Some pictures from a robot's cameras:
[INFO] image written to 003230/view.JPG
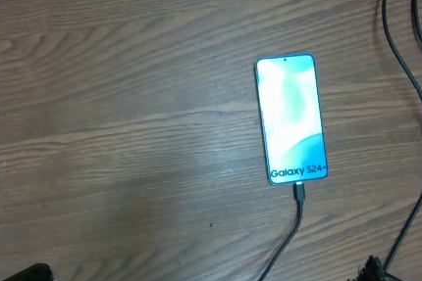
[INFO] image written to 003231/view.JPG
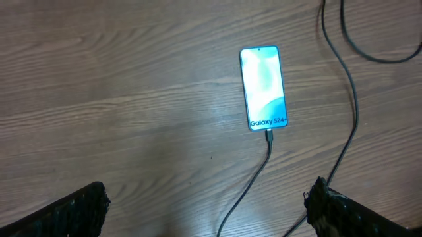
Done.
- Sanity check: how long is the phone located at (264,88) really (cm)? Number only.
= 15.8
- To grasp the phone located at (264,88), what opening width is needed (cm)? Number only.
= 7.7
